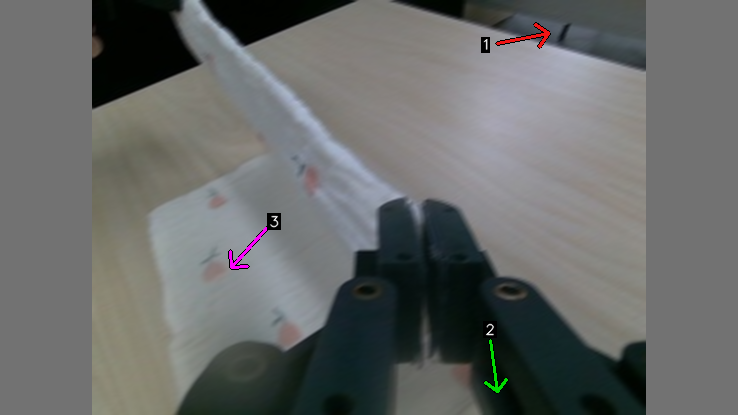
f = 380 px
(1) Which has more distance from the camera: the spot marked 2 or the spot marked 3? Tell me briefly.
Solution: Farther: the spot marked 3
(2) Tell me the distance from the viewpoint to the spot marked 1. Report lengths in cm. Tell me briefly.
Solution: Depth: 177.3 centimetres.
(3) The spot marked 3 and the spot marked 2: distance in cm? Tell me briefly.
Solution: Around 24.4 centimetres, point to point.
